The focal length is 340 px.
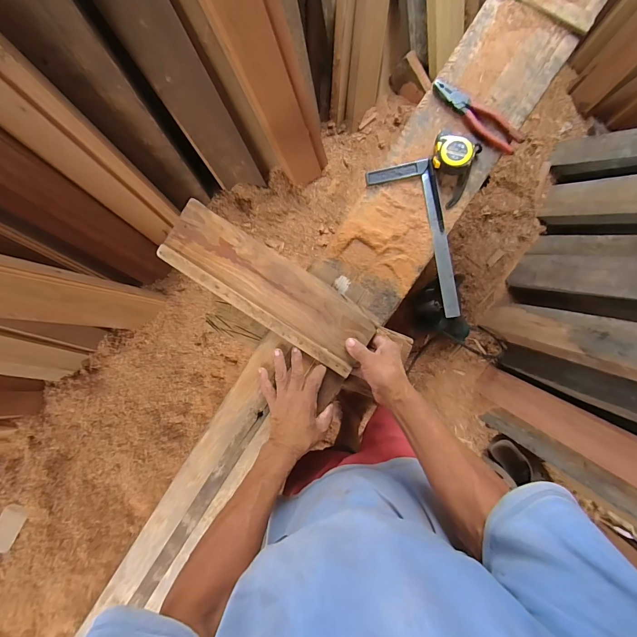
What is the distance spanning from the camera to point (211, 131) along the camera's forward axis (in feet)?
2.548

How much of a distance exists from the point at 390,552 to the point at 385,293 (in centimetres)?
42.7

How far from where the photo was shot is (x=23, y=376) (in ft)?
2.560

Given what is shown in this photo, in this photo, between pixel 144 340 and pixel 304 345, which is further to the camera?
pixel 144 340

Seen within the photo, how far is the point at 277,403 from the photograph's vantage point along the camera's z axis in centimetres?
55.5

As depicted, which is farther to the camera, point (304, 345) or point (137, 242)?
point (137, 242)

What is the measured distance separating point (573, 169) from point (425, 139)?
2.289 feet

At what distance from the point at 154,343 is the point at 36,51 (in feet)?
2.007

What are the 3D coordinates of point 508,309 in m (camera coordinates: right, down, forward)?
(0.614, -0.030, 1.086)

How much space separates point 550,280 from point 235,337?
894mm

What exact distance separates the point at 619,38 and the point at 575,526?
1.247m

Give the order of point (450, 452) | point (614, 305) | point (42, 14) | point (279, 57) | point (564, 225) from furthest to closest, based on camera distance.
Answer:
1. point (564, 225)
2. point (614, 305)
3. point (279, 57)
4. point (42, 14)
5. point (450, 452)

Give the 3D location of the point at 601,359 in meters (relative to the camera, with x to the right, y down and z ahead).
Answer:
(0.637, 0.092, 0.756)

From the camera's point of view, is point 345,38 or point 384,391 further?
point 345,38

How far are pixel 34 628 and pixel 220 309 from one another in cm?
80.8

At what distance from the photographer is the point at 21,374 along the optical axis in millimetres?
776

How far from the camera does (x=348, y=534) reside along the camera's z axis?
35.8 centimetres

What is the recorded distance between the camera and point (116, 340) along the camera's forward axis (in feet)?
2.935

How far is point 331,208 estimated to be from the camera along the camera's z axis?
98.9 centimetres

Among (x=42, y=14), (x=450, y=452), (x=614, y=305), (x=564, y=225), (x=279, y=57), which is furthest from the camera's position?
(x=564, y=225)

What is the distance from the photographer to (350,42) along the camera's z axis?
34.26 inches

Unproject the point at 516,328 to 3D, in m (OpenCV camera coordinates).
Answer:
(0.588, 0.030, 0.999)

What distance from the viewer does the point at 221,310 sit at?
2.137ft
